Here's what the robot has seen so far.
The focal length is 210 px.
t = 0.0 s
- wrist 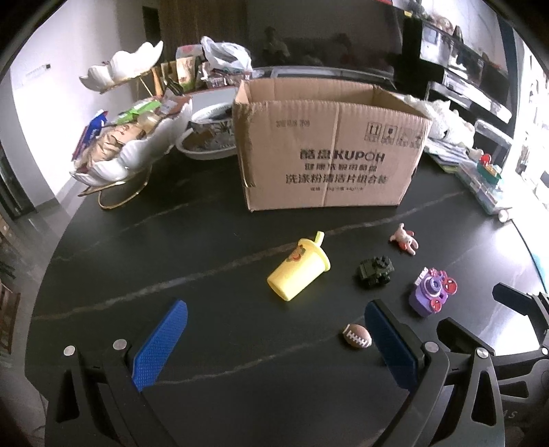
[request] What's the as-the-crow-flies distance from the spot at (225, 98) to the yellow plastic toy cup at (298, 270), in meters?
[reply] Approximately 1.333 metres
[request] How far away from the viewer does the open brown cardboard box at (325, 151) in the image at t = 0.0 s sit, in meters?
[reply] Approximately 0.214 metres
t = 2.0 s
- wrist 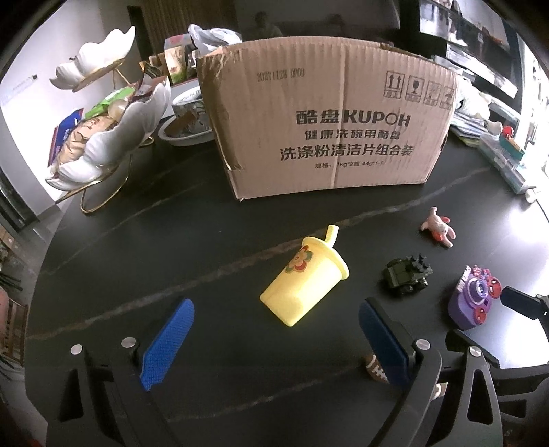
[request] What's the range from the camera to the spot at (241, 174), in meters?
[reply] Approximately 0.190 metres
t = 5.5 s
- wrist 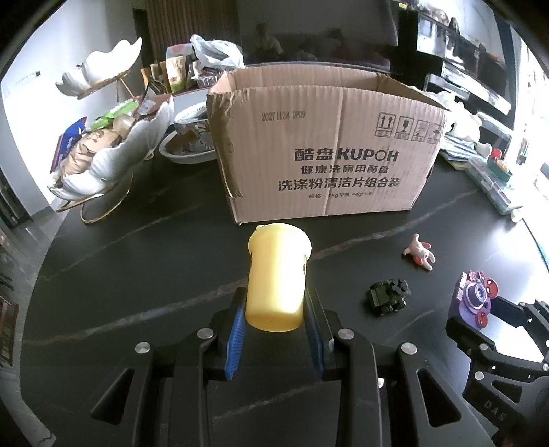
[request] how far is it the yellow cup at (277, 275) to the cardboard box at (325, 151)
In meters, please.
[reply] Approximately 0.121 metres
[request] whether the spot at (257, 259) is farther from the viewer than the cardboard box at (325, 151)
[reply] No
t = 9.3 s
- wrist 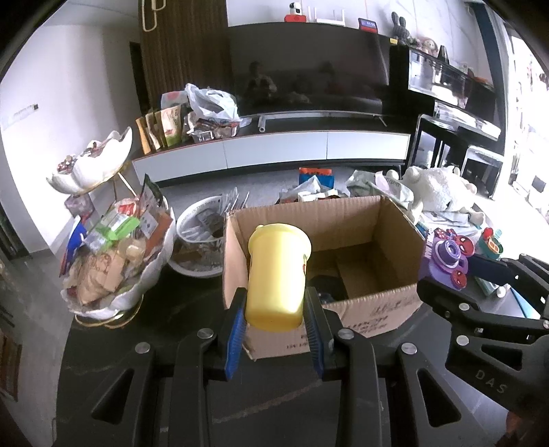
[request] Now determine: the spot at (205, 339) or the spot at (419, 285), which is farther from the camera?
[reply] The spot at (419, 285)
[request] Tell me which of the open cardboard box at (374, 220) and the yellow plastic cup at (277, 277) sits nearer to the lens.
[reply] The yellow plastic cup
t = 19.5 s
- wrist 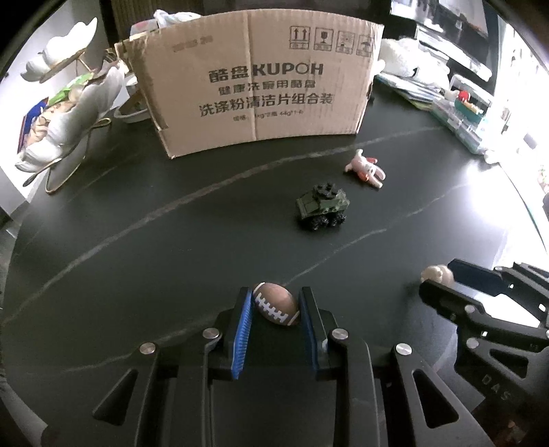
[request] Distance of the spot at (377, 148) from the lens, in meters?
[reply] Approximately 0.221 metres
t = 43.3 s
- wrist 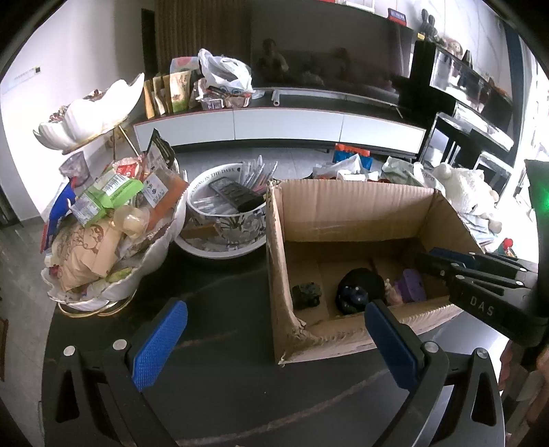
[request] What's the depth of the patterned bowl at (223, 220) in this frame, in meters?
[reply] Approximately 0.289 metres
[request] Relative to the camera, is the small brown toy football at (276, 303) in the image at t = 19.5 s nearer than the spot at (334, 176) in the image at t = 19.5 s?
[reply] Yes
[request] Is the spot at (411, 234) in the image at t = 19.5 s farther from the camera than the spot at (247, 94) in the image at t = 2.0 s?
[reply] Yes
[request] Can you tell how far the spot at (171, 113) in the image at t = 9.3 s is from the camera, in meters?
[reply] Approximately 1.091 metres
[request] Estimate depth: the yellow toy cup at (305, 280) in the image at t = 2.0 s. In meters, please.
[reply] Approximately 0.133 metres
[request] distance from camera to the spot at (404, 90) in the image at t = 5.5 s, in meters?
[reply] Approximately 0.182 metres
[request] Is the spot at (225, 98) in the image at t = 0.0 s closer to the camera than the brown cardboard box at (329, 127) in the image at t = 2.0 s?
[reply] No
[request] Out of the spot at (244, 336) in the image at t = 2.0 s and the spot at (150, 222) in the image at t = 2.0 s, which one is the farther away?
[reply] The spot at (150, 222) in the image at t = 2.0 s
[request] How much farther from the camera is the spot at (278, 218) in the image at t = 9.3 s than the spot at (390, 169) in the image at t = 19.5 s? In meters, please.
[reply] 0.071 metres
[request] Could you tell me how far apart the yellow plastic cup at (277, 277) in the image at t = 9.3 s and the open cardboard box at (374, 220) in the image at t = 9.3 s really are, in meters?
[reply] Approximately 0.235 metres
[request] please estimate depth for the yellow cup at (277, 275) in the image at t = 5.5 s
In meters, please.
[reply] Approximately 0.109 metres
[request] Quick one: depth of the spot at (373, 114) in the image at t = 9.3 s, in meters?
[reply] Approximately 1.325 metres
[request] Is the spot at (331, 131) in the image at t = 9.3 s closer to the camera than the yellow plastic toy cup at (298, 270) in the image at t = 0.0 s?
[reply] No
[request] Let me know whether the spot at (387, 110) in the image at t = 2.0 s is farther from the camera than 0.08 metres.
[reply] Yes
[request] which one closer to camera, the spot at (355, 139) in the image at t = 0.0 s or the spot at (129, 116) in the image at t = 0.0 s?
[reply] The spot at (355, 139) in the image at t = 0.0 s
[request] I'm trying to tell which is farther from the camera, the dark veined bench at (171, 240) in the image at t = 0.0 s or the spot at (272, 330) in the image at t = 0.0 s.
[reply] The dark veined bench at (171, 240) in the image at t = 0.0 s
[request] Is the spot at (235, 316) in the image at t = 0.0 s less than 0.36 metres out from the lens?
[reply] Yes
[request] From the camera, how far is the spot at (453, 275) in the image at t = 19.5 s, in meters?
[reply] Approximately 0.119 metres
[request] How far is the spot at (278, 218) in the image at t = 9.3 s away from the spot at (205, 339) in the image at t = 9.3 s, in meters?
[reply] Approximately 0.215 metres
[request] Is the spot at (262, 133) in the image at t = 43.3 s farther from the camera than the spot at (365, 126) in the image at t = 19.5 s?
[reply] Yes
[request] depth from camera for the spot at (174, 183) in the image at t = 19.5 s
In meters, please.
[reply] Approximately 0.197 metres
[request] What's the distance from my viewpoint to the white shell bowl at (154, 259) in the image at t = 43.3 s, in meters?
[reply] Approximately 0.199 metres
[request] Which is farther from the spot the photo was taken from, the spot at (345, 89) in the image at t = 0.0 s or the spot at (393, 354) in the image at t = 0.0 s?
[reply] The spot at (345, 89) in the image at t = 0.0 s
